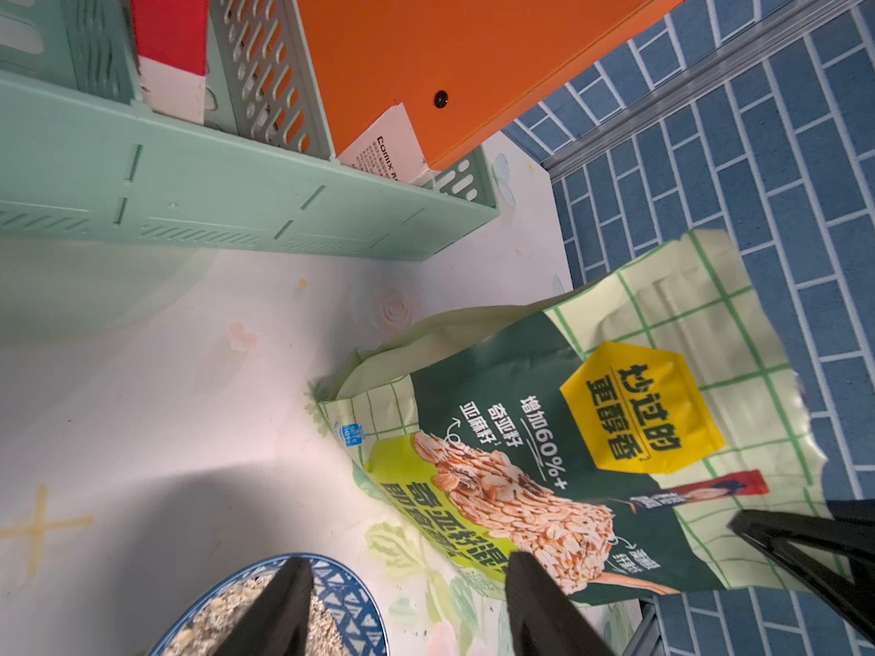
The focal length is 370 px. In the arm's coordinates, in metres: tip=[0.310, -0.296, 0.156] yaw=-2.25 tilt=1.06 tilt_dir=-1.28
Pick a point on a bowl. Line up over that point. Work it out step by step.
Bowl: pixel (339, 589)
Spot straight below the gripper: (213, 524)
Gap right in the picture ~ 0.047 m
Gap up in the picture ~ -0.029 m
Picture right, in the arm's axes = (cos(yaw), sin(yaw)) = (cos(-2.25), sin(-2.25)) = (-0.628, -0.778)
Picture up, in the arm's axes = (-sin(yaw), cos(yaw)) = (0.778, -0.628)
Move = gap right * picture right + gap up * picture up = 0.047 * (-0.628, -0.778) + (-0.029) * (0.778, -0.628) = (-0.052, -0.018) m
Target = tip + move = (0.310, -0.296) + (-0.052, -0.018) = (0.258, -0.314) m
Distance to move = sqrt((-0.052)**2 + (-0.018)**2) = 0.055 m
Lined up already (within 0.02 m)? 0.055 >= 0.02, so no
